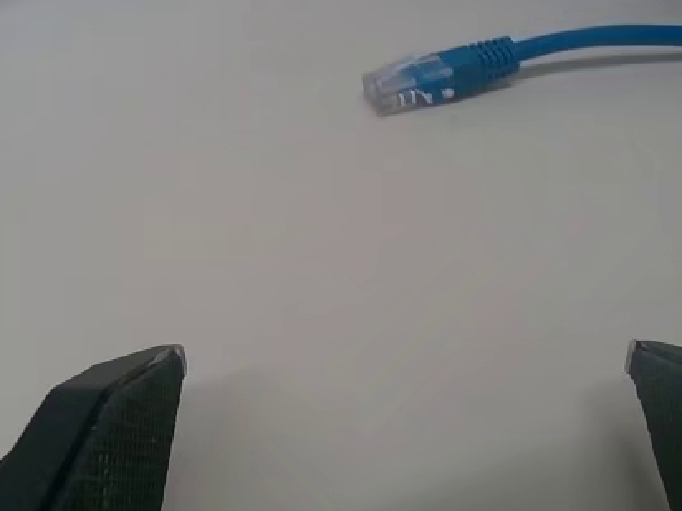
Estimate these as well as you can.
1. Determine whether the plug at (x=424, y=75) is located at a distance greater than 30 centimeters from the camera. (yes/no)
no
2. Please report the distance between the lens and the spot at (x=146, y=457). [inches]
3.3 inches
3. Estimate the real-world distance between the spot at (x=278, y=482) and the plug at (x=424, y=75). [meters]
0.118 meters
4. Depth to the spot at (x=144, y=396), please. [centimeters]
8.4 centimeters
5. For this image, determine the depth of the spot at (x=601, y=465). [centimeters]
10.6 centimeters
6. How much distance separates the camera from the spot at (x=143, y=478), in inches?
3.2 inches
